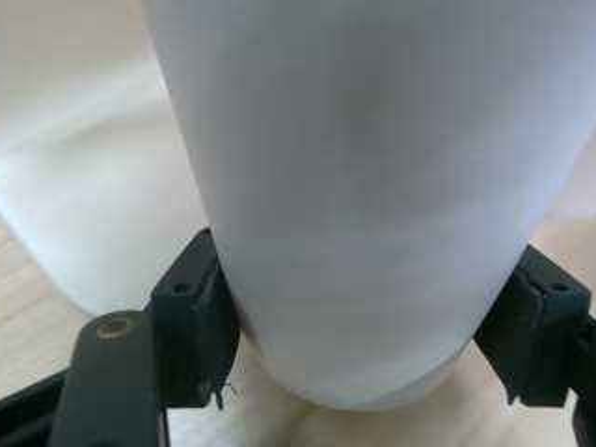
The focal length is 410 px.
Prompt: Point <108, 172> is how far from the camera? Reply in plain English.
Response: That's 15.5 cm.

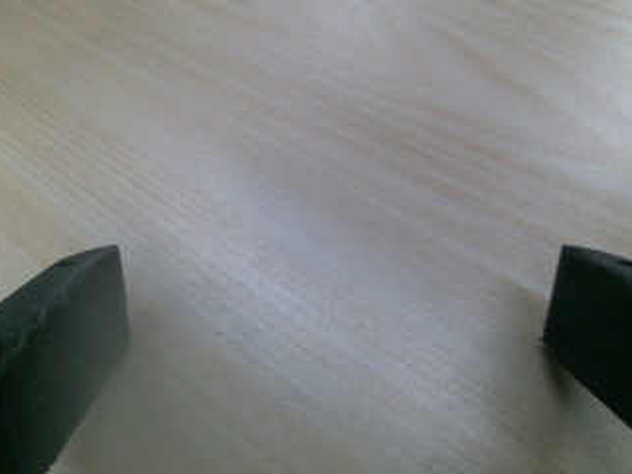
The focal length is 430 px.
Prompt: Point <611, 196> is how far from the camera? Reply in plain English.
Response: That's 13.0 cm.

